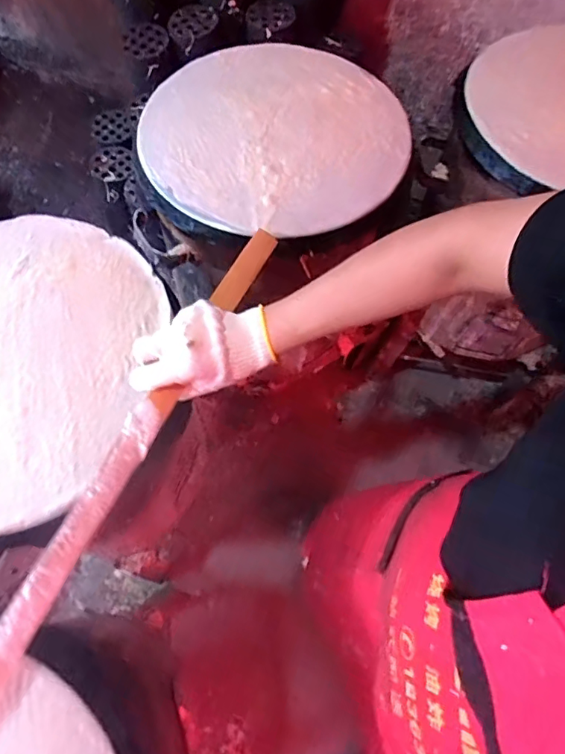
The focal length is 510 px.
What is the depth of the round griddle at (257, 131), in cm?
70.7
